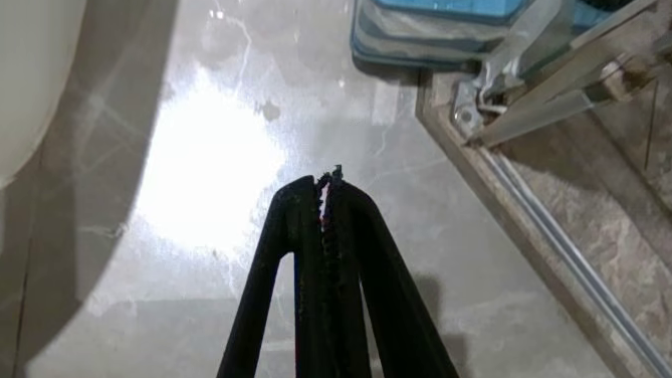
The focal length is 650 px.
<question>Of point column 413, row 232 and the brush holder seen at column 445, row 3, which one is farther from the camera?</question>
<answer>Point column 413, row 232</answer>
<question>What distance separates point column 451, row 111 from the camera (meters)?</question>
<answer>About 0.558m</answer>
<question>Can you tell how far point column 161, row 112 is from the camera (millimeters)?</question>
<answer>About 586mm</answer>
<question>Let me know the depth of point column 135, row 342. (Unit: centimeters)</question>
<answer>About 57.2cm</answer>
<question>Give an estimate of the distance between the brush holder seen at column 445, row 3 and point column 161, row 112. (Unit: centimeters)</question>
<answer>About 28.2cm</answer>
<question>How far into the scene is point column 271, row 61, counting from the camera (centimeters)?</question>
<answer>About 59.8cm</answer>
